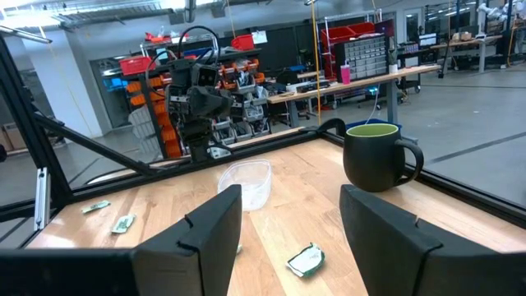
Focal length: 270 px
Which way is the dark green mug, left or right of the gripper jaws?
=> Hmm, right.
how far away is the dark green mug from the camera in this shot
=> 16.7 inches.
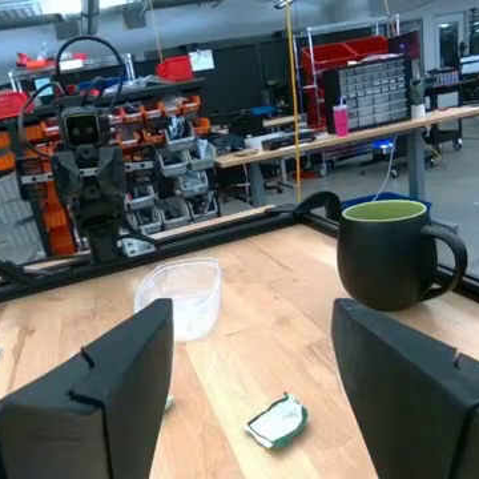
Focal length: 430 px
Which way is the dark green mug, left or right of the gripper jaws?
=> Hmm, right.
how far away is the dark green mug from the camera in this shot
=> 16.7 inches.
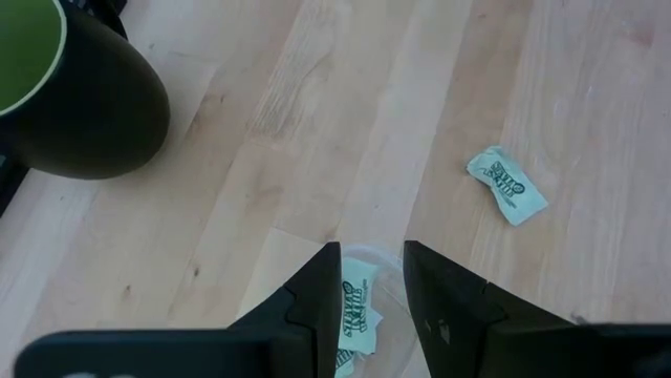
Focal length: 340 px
Which way is the pale green sachet at (493, 167), left or right of the gripper jaws?
=> Hmm, right.
how far away is the pale green sachet at (493, 167) from the camera in this shot
=> 9.7 inches.
